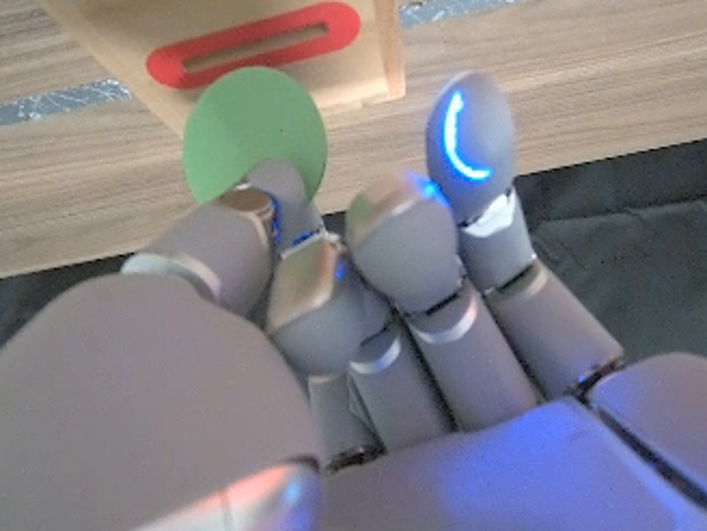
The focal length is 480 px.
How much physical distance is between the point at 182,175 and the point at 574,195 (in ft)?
1.362

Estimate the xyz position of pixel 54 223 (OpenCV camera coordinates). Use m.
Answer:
(-0.258, -0.031, 0.426)

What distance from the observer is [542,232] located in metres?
0.541

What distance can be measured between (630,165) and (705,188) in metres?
0.086

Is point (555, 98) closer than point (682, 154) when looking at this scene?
Yes

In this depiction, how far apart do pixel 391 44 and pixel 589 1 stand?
7.98 inches

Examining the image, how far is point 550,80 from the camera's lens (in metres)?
0.370

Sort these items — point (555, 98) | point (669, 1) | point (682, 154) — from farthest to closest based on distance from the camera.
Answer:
point (682, 154)
point (555, 98)
point (669, 1)

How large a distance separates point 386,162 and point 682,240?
35.1cm

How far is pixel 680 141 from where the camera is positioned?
524 millimetres

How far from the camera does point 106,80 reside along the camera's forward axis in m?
0.283

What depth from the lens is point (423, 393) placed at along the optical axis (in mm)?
98

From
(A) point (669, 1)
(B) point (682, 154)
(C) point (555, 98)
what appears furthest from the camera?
(B) point (682, 154)

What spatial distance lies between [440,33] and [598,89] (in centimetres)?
17.0

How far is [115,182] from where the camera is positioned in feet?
1.261

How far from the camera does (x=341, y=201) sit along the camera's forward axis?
0.504 metres

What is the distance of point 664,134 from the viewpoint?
501 millimetres

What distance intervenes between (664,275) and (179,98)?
0.539 metres

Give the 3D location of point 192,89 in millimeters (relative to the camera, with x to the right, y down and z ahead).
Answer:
(-52, -52, 165)

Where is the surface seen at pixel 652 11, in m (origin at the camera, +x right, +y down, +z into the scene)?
(0.190, -0.146, 0.319)

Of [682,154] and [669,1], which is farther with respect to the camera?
[682,154]

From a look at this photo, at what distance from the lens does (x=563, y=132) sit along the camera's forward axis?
45.5 cm
